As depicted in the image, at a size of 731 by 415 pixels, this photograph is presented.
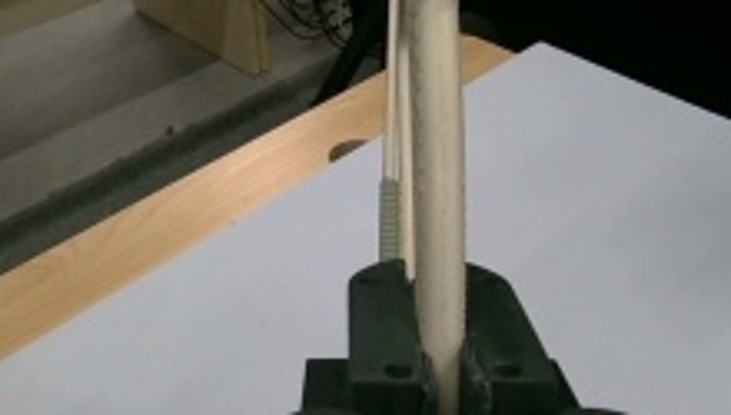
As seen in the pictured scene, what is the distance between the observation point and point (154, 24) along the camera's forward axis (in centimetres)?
213.3

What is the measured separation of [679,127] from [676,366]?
0.274 m

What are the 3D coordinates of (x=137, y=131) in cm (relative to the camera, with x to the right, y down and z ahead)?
(-54.1, -17.9, 172.5)

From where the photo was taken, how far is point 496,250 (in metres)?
0.521

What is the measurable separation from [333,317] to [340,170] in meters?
0.157

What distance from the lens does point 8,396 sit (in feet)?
1.377

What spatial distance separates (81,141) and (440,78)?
1.751 meters

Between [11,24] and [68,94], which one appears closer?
[11,24]

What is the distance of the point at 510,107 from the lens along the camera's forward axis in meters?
0.663

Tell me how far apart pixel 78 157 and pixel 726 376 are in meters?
1.512

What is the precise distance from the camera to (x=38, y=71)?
1938mm

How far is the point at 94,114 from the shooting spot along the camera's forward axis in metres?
1.782

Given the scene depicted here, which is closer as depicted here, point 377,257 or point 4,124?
point 377,257

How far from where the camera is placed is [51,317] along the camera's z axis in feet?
1.618

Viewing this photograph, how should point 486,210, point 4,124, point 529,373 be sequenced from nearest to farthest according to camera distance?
point 529,373, point 486,210, point 4,124

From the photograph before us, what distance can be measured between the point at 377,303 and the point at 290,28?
6.583ft

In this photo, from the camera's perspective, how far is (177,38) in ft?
6.803

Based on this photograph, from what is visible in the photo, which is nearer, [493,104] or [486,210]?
[486,210]

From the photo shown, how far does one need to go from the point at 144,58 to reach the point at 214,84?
249 mm

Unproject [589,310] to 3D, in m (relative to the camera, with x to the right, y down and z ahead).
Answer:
(0.148, 0.069, 0.475)

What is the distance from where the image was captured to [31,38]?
2.076 metres

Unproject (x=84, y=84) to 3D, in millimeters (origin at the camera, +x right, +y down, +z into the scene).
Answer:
(-729, -316, 1890)

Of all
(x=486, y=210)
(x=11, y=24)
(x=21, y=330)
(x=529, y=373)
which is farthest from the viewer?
(x=11, y=24)
